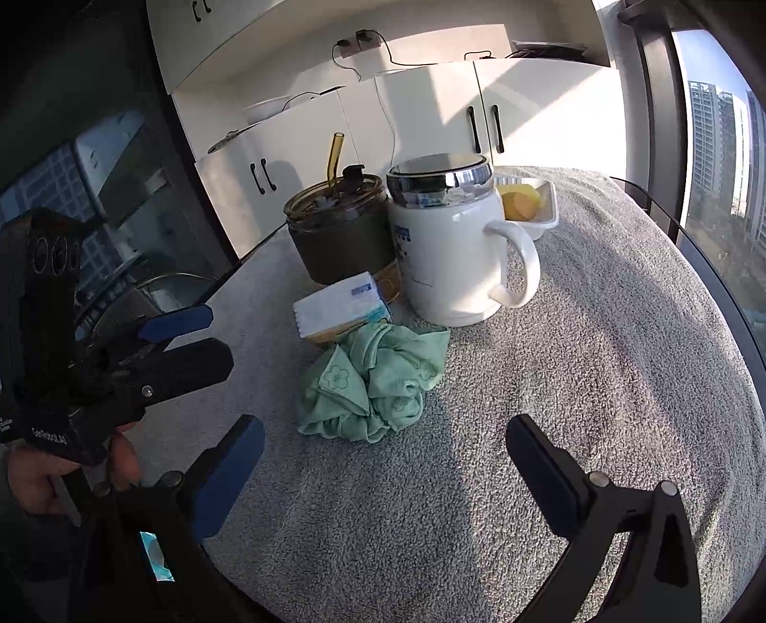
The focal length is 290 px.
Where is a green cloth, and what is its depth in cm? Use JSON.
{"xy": [363, 390], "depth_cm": 15.6}
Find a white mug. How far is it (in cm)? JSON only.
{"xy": [450, 249], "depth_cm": 18.3}
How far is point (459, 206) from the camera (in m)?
0.167
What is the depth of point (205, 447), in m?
0.196
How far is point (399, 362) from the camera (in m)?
0.154
